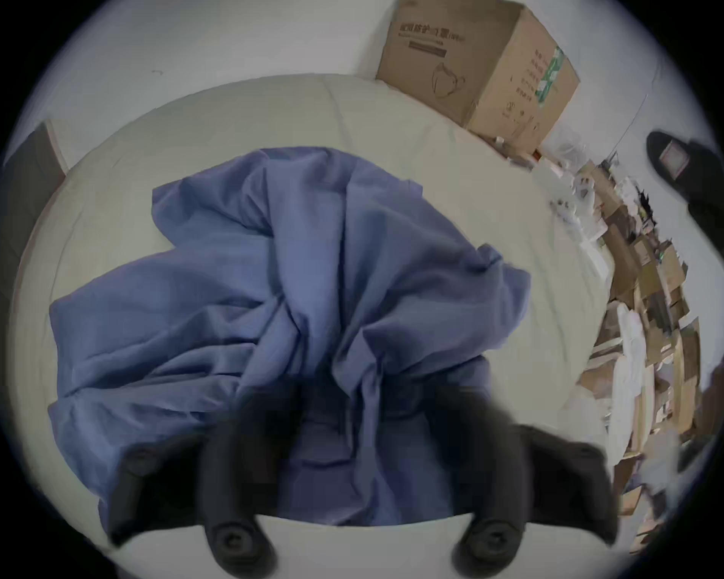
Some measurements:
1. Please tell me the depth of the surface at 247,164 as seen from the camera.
0.194 meters.
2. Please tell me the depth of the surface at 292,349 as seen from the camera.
0.143 meters.
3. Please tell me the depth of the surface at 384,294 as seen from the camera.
0.152 meters.
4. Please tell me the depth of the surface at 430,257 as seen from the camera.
0.157 meters.
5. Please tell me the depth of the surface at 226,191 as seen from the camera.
0.188 meters.
